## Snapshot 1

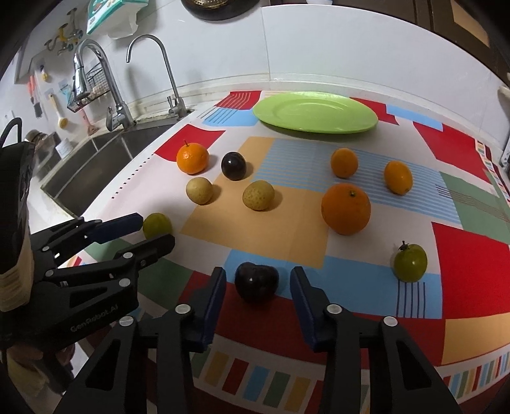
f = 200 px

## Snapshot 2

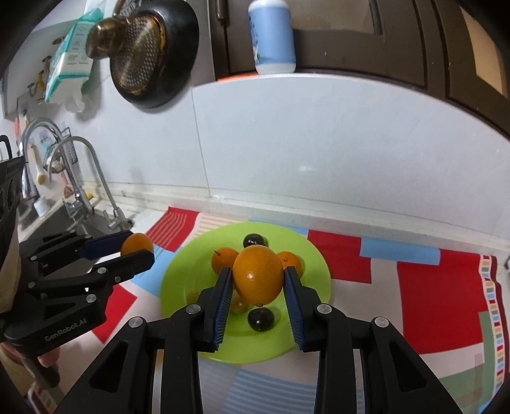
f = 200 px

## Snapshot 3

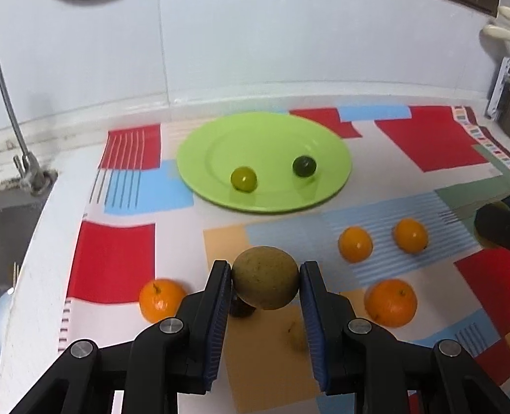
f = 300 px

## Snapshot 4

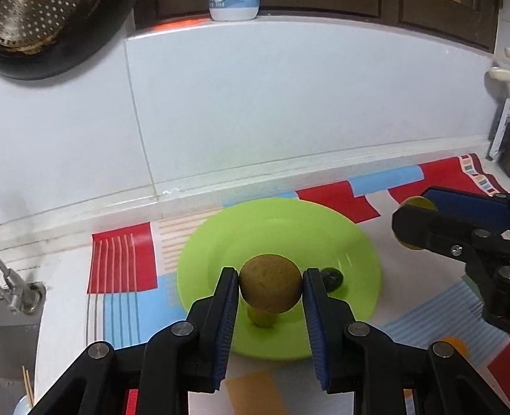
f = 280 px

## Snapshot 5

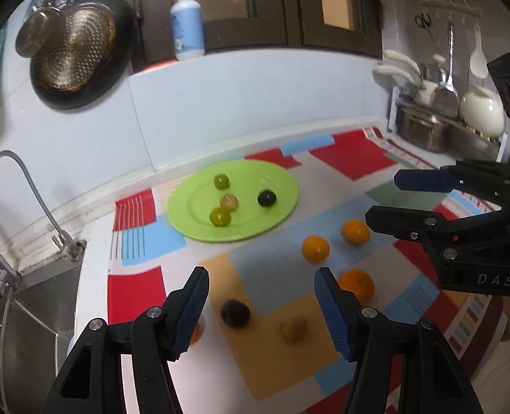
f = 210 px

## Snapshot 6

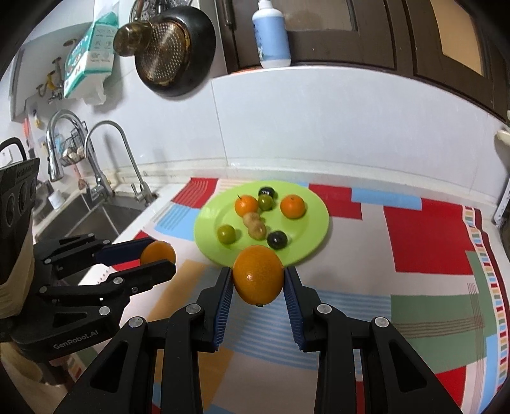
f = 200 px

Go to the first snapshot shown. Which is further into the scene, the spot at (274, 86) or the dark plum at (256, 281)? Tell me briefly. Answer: Probably the spot at (274, 86).
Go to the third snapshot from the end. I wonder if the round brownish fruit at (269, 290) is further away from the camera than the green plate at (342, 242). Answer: no
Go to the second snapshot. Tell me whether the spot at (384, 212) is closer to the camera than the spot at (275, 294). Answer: no
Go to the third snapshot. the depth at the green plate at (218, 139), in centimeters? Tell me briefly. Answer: The depth is 41.1 centimetres.
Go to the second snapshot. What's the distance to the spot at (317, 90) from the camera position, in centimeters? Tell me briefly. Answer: The camera is 19.7 centimetres from the spot at (317, 90).
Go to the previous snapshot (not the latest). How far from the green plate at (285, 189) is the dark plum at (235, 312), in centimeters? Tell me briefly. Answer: That's roughly 21.8 centimetres.
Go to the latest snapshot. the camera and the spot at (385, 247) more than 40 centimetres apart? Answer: no
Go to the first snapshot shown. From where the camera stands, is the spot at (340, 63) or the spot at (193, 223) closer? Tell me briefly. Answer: The spot at (193, 223), by the look of it.
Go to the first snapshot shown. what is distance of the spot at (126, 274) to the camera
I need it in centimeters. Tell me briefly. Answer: Roughly 9.5 centimetres.
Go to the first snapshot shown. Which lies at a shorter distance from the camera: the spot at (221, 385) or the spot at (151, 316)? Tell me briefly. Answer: The spot at (221, 385) is closer to the camera.
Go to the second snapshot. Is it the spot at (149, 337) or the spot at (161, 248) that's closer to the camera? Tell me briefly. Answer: Going with the spot at (149, 337).
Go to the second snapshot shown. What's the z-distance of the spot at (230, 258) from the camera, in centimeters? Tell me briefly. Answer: 24.1 centimetres, roughly.
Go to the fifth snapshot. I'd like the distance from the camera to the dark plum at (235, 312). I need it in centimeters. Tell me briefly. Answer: Looks like 18.2 centimetres.
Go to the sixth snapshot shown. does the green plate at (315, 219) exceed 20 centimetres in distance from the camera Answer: yes
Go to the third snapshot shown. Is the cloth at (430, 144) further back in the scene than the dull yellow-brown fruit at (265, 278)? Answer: yes
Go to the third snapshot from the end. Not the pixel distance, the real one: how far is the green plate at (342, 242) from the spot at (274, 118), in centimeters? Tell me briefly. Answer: Somewhere around 17.3 centimetres.
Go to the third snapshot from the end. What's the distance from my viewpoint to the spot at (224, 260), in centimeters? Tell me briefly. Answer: Depth: 31.5 centimetres.
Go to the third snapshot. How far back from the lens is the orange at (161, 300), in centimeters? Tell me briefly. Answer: Around 20.6 centimetres.
